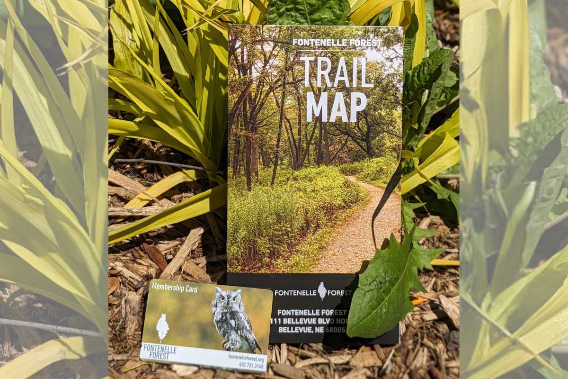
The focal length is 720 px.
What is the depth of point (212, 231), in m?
0.56
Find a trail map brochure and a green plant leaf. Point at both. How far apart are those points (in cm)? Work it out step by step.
Trail map brochure: at (311, 168), depth ≈ 50.8 cm
Green plant leaf: at (386, 288), depth ≈ 49.0 cm
Offset in the image plane ≈ 9.6 cm
Depth offset = 50.8 - 49.0 = 1.8 cm
Straight-line distance = √(offset in the image plane² + depth offset²) = √(9.6² + 1.8²) = 9.8 cm
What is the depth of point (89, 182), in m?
0.53
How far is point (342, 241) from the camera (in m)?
0.51
